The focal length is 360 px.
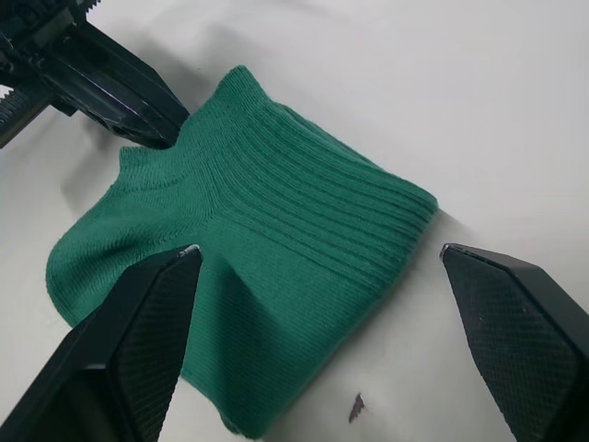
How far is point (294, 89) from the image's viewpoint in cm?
15.3

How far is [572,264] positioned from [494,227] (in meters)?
0.02

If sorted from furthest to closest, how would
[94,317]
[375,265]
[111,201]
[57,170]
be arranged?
[57,170] > [111,201] > [375,265] > [94,317]

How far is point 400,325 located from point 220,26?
0.17 m

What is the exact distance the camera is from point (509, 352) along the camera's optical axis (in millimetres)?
72

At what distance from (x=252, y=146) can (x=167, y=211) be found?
0.04 metres

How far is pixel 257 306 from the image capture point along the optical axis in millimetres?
100

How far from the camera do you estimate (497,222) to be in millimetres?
101

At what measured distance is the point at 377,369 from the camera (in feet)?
0.32

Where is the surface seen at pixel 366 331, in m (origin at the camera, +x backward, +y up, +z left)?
(-0.104, -0.032, -0.021)

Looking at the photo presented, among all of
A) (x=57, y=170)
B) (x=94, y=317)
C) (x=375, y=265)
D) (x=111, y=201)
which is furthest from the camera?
(x=57, y=170)

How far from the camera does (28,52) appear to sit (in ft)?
0.44

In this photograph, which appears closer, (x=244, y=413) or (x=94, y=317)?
(x=94, y=317)

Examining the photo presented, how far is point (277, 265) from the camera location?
0.10 m

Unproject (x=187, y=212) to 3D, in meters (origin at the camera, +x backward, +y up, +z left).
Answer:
(-0.127, 0.002, 0.038)

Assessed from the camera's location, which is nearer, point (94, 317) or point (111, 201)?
point (94, 317)

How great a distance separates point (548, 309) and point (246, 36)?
0.17 meters

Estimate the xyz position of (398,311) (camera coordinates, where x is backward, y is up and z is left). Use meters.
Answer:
(-0.103, -0.026, -0.030)

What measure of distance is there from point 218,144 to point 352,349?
8.4 cm

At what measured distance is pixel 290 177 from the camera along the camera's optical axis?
0.382ft

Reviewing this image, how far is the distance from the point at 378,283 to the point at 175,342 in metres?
0.05

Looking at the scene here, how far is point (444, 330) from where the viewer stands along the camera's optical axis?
9.6 centimetres
